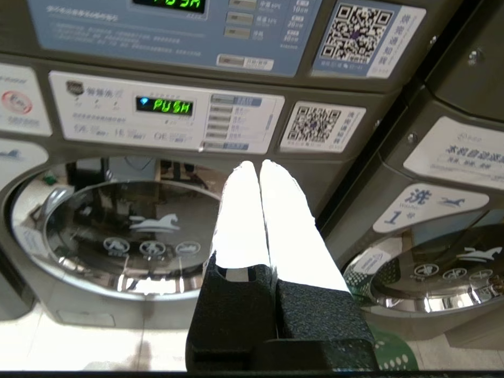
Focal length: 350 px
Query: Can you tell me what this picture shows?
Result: A gripper with white fingertips and black bases points toward grey front-loading laundry machines with round doors, lit displays and QR codes.
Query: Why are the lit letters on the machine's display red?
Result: They aren't red; the lit letters are green.
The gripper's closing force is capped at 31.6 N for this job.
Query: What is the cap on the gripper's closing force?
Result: The closing force is capped at 31.6 N.
Query: The white panel reading PUSH at <165, 106>: how long (metres)? Tell me briefly.
Result: About 0.276m.
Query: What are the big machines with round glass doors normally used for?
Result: They are normally used for washing or drying laundry.
